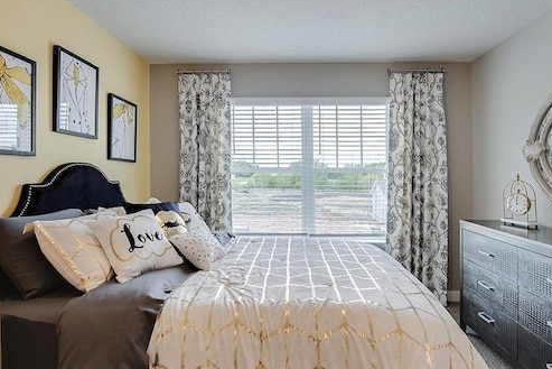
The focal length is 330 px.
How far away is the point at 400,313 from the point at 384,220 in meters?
2.39

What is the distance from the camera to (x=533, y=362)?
1935 mm

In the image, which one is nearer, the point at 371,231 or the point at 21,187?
the point at 21,187

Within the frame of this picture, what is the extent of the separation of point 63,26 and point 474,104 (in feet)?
12.4

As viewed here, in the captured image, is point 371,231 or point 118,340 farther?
point 371,231

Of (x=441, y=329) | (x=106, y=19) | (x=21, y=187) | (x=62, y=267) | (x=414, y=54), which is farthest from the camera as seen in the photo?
(x=414, y=54)

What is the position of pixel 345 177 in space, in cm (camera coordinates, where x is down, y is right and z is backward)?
(-8, 79, -373)

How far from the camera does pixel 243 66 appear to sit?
3673 mm

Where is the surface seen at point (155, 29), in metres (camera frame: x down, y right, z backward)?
(-1.30, -1.00, -2.85)

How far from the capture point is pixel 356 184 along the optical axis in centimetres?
372

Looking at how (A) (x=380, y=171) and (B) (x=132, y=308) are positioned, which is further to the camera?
(A) (x=380, y=171)

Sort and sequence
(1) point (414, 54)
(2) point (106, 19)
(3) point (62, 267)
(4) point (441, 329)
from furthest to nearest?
(1) point (414, 54) → (2) point (106, 19) → (3) point (62, 267) → (4) point (441, 329)

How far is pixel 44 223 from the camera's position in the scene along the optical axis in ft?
5.69

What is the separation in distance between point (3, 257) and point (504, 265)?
9.59 feet

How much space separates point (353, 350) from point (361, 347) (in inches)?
1.3

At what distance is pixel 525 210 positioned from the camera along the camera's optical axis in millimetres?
2458

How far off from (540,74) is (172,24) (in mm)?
2939

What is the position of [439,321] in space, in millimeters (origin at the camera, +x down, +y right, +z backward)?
(568, 683, -1363)

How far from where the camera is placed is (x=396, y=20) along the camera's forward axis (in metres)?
2.56

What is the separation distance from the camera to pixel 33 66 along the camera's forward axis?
2.12 metres

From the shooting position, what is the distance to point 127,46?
10.7 feet

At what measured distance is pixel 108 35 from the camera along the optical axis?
295cm

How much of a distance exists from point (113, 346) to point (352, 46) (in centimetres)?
293
